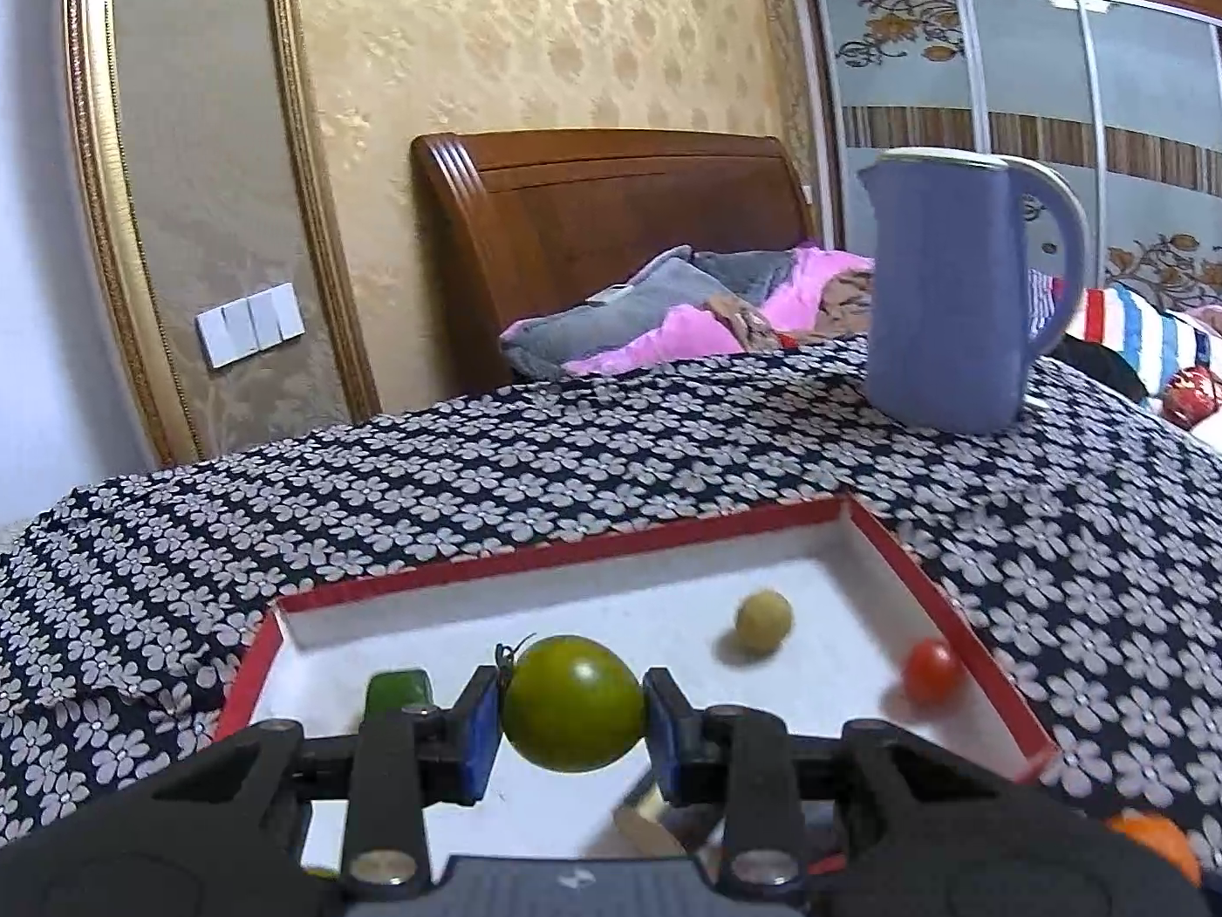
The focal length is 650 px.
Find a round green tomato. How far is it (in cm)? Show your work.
Pixel: (571, 705)
Endpoints: (569, 634), (575, 773)
Size in the image = sqrt((575 - 569)^2 + (773 - 634)^2) = 139 px
Actual size: about 3.1 cm
Distance from the camera = focal length * actual size / size in the image = 650 * 3.1 / 139 = 14.5 cm
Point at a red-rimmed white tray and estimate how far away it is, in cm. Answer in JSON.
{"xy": [829, 665], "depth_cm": 27.5}
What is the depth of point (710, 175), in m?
1.74
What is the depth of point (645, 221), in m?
1.52
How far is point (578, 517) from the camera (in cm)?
42.0
